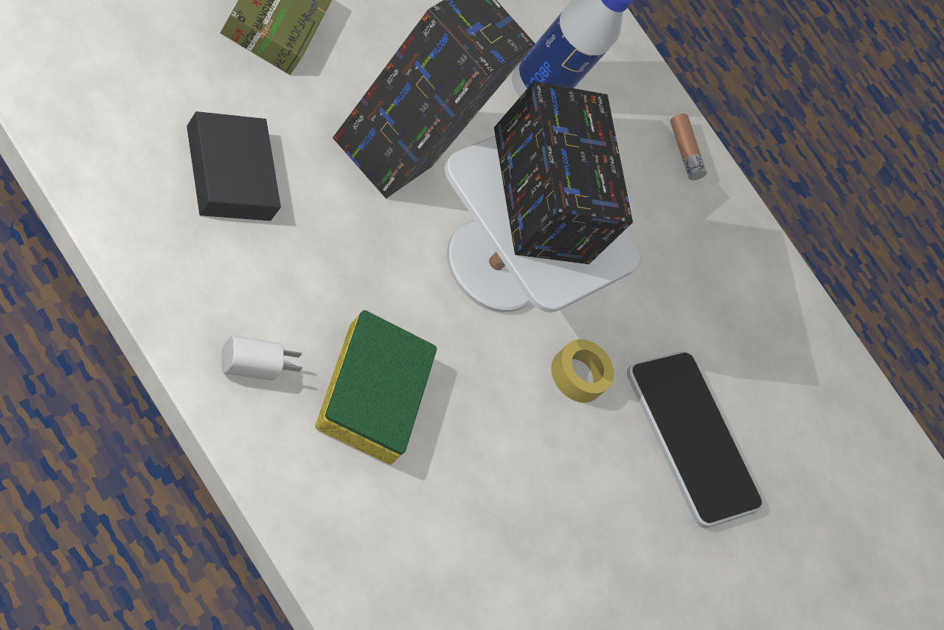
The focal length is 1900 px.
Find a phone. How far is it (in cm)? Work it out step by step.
Position in the image: (694, 439)
Edge pixels: (657, 358), (732, 519)
Span in pixels = √((732 - 657)² + (519 - 358)²) = 178 px
Real span ≈ 15.8 cm
Distance from the camera = focal length × real span / span in pixels = 1900 × 15.8 / 178 = 168.7 cm
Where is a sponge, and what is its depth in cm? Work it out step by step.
Position in the image: (376, 387)
Edge pixels: (333, 372), (419, 402)
Span in pixels = √((419 - 333)² + (402 - 372)²) = 91 px
Real span ≈ 7.4 cm
Distance from the camera = focal length × real span / span in pixels = 1900 × 7.4 / 91 = 154.5 cm
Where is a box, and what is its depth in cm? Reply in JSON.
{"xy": [431, 90], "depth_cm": 154.7}
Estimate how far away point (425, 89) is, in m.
1.551
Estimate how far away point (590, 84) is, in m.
1.832
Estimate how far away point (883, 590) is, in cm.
170.3
